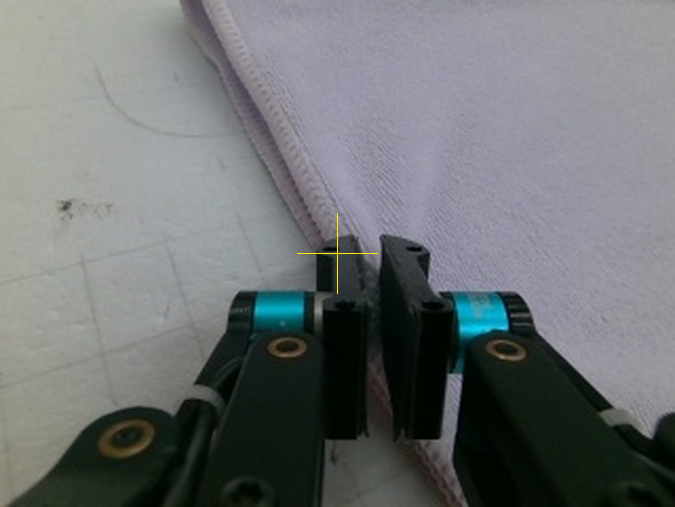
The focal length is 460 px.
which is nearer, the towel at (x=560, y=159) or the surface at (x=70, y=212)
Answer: The surface at (x=70, y=212)
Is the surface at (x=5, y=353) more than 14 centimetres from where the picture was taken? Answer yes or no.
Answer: No
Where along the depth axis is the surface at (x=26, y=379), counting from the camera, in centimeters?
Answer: 9.1 centimetres
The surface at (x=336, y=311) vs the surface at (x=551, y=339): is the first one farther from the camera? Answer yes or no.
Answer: No
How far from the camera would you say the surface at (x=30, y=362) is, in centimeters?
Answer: 9.3 centimetres
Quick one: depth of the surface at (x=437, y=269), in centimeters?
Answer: 11.8 centimetres
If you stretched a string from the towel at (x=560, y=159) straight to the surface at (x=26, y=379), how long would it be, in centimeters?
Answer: 17.9 centimetres
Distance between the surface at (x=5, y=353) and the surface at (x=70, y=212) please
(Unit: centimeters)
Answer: 3.8 centimetres
